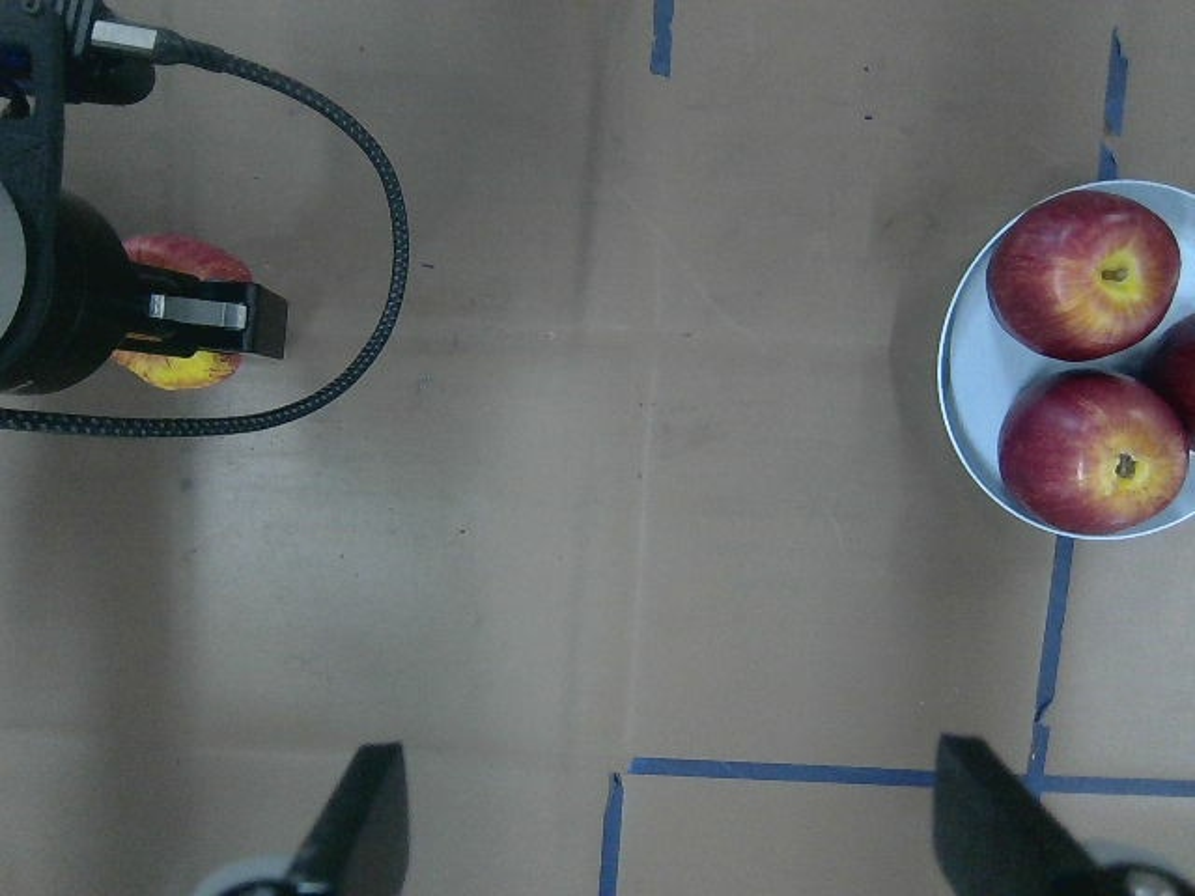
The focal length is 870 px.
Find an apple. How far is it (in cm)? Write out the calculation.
Position in the image: (1085, 269)
Opposite edges: (1010, 226), (1158, 324)
Size in pixels = sqrt((1158 - 1010)^2 + (324 - 226)^2) = 178 px
True size ≈ 7.9 cm
Depth = focal length * true size / size in pixels = 870 * 7.9 / 178 = 38.6 cm
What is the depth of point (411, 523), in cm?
46.7
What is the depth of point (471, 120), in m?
0.443
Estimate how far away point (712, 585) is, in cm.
47.3
